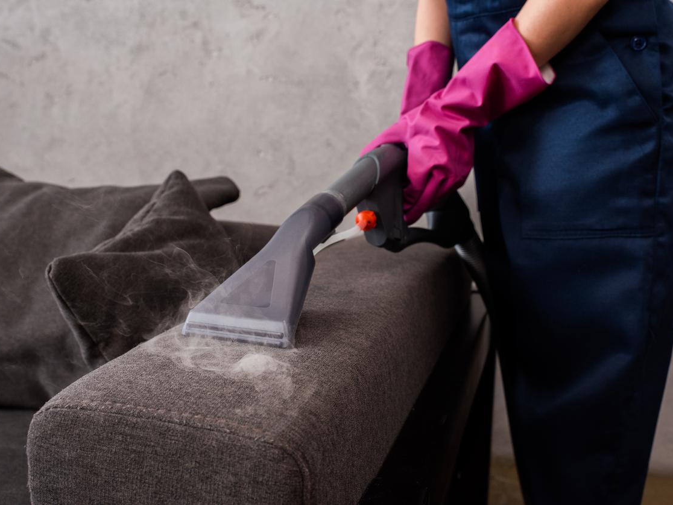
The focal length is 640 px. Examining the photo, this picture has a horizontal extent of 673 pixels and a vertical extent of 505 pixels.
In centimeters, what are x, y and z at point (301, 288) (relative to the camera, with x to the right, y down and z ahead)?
(-4, 4, 71)

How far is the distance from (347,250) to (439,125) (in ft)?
1.28

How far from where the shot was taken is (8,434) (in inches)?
40.0

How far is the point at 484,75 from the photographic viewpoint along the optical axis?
94cm

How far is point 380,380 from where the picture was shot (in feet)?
2.34

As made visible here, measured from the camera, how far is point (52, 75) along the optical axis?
6.54ft

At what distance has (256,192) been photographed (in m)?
1.90

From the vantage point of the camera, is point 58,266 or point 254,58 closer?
point 58,266

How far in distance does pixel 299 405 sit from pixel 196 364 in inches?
5.1

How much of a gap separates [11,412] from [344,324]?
0.69m

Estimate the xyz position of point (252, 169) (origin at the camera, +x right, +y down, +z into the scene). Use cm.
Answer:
(-25, -24, 189)

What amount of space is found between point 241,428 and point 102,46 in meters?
1.73

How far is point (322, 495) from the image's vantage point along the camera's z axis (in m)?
0.53

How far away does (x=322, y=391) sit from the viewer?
0.58m

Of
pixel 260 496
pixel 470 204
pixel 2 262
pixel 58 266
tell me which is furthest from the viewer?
pixel 470 204

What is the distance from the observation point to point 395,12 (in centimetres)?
167

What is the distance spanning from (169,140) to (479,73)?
1228 millimetres

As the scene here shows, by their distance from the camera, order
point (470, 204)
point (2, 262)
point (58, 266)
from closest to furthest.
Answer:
point (58, 266)
point (2, 262)
point (470, 204)

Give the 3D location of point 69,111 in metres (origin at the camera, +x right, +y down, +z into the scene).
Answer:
(-0.83, -0.44, 2.00)

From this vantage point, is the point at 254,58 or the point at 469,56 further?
the point at 254,58

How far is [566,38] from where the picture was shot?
931 millimetres

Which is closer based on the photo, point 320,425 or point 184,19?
point 320,425

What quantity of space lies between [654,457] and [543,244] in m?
1.08
